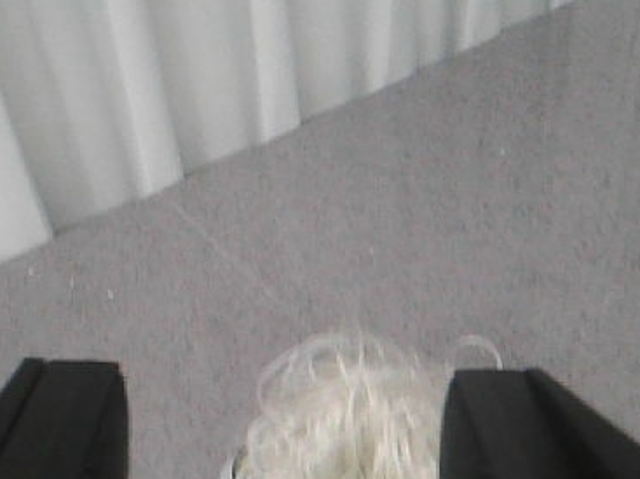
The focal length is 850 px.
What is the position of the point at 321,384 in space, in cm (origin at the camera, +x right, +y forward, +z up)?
(0.1, 42.5, -7.2)

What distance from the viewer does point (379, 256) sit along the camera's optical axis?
2.238 ft

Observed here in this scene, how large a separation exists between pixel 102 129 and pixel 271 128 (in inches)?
6.70

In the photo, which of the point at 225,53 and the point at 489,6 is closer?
the point at 225,53

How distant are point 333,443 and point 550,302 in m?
0.276

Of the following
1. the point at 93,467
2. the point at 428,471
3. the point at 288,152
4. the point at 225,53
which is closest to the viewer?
the point at 93,467

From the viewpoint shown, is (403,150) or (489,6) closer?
(403,150)

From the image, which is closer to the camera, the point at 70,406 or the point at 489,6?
the point at 70,406

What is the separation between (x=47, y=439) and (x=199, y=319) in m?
0.550

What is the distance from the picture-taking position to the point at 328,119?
2.794ft

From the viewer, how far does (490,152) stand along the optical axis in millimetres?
786

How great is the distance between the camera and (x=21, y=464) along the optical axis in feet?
0.294

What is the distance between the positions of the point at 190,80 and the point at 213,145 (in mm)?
73

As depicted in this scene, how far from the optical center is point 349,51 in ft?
2.779

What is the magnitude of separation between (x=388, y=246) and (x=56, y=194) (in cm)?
28.3

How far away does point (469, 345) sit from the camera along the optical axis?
1.976 ft

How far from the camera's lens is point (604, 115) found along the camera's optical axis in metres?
0.821

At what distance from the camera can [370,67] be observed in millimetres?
872

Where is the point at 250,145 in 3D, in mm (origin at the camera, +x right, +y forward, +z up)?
(-67, 821, 91)

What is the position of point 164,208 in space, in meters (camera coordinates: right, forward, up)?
(-0.138, 0.753, 0.028)

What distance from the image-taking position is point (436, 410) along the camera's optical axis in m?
0.415

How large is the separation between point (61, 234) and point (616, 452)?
69.0 centimetres

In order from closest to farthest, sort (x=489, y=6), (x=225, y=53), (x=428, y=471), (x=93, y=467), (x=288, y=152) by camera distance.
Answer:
1. (x=93, y=467)
2. (x=428, y=471)
3. (x=225, y=53)
4. (x=288, y=152)
5. (x=489, y=6)
